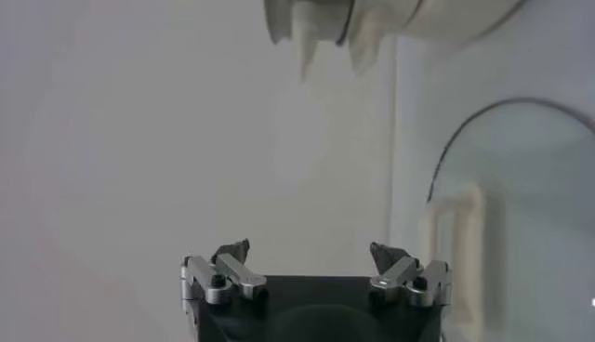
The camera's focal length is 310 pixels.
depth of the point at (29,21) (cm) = 57
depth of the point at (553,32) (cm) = 23
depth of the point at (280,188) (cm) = 61
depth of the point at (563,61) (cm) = 22
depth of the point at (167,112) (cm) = 60
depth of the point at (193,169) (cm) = 61
